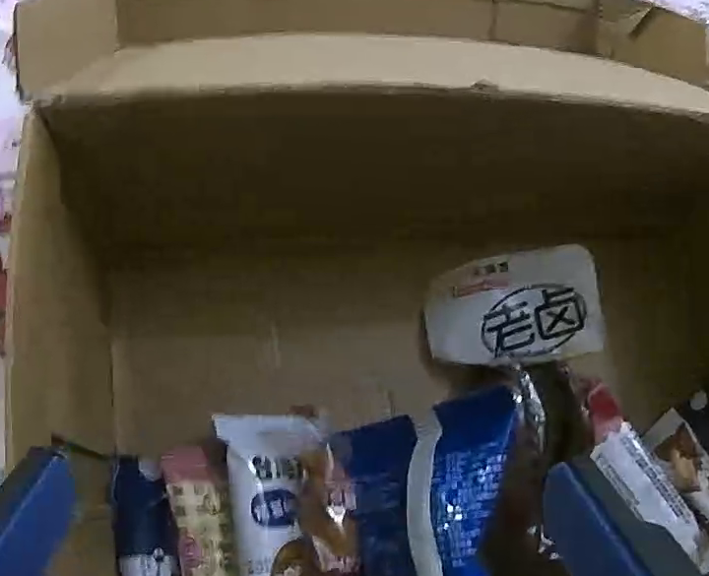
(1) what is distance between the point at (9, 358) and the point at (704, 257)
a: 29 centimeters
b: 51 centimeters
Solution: a
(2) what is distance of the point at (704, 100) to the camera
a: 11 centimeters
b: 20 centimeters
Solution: b
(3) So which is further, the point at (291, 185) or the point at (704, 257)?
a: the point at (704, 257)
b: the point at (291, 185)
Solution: a
